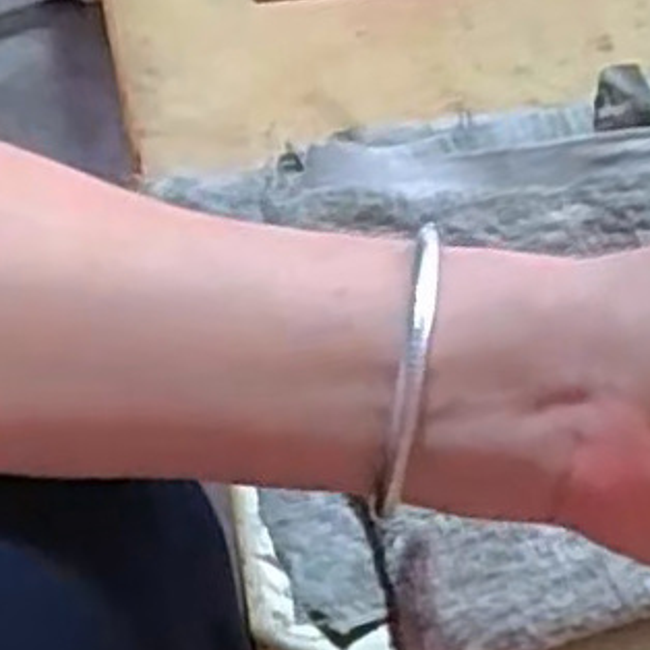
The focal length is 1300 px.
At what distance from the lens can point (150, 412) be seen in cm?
29.0

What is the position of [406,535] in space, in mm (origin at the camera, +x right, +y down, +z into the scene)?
(24, 62, 380)

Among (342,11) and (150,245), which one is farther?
(342,11)

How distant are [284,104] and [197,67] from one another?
0.133 feet

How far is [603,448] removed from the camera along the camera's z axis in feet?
0.920

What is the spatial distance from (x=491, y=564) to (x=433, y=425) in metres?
0.108

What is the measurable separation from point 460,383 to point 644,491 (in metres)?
0.047

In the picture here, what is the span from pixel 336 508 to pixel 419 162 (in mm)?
119

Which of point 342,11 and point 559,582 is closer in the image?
point 559,582

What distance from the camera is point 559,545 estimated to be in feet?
1.263

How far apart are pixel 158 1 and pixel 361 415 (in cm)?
30.6

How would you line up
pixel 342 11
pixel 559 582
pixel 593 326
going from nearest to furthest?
pixel 593 326 → pixel 559 582 → pixel 342 11

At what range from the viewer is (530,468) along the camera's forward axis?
0.286 meters

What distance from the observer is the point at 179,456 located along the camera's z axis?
11.82 inches

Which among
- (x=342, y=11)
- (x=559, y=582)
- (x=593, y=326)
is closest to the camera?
(x=593, y=326)

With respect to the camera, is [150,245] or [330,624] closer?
[150,245]

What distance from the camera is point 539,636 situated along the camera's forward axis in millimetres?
378

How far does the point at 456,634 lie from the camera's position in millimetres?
374

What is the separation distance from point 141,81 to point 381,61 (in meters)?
0.094

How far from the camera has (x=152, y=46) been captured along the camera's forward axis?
0.522m

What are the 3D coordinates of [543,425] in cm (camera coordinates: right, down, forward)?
(4.8, 2.2, 28.2)

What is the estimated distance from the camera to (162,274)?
293 mm

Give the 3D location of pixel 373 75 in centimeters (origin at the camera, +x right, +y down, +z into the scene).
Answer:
(1.9, -9.7, 51.0)
